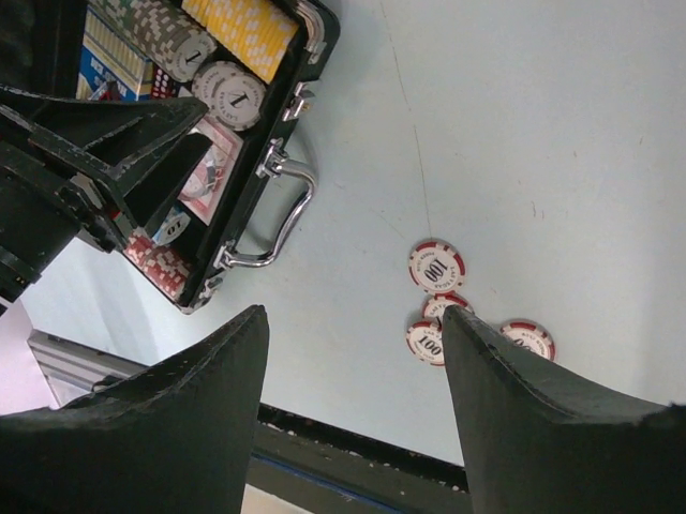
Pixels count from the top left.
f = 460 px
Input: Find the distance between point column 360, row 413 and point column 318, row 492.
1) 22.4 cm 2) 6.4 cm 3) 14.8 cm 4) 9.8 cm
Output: 3
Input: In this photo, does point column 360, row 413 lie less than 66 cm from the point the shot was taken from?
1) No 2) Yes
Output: 2
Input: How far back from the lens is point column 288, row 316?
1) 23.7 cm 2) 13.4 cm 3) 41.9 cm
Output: 3
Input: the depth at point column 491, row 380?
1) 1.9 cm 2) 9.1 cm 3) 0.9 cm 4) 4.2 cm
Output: 2
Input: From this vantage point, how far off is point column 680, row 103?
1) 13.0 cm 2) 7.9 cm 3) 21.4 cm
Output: 3
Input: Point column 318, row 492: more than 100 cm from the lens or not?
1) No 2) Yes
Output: 1
